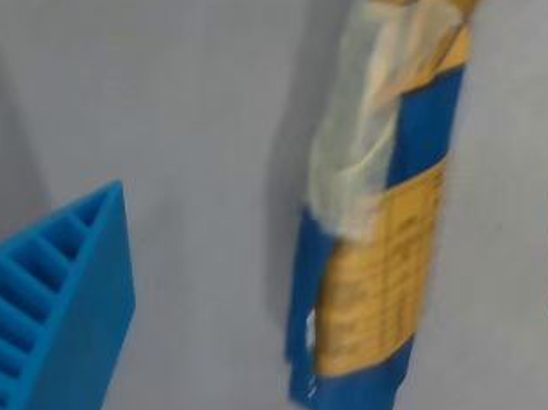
In camera coordinates, the spot at pixel (x=326, y=67) has a depth of 27 centimeters.
In camera coordinates, the spot at pixel (x=208, y=62) has a depth of 27 centimeters.
In camera coordinates, the spot at pixel (x=453, y=29) has a depth of 23 centimeters.
In camera coordinates, the spot at pixel (x=259, y=213) has a depth of 29 centimeters.
In camera coordinates, the spot at pixel (x=270, y=271) has a depth of 29 centimeters.
In camera coordinates, the spot at pixel (x=224, y=240) has a depth of 29 centimeters.
The distance from the camera to the spot at pixel (x=540, y=162) comes out to 28 centimeters.
